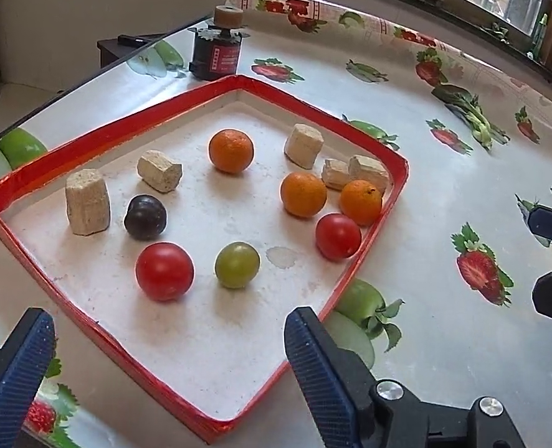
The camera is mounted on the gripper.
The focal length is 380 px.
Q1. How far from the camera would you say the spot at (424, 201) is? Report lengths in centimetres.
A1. approx. 36.8 centimetres

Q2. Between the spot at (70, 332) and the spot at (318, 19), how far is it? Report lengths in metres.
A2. approx. 0.682 metres

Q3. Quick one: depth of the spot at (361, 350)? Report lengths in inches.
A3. approx. 8.9 inches

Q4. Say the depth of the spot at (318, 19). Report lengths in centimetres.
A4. approx. 65.6 centimetres

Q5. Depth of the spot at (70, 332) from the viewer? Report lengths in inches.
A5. approx. 6.9 inches

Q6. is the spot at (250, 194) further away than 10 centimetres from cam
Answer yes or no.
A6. yes

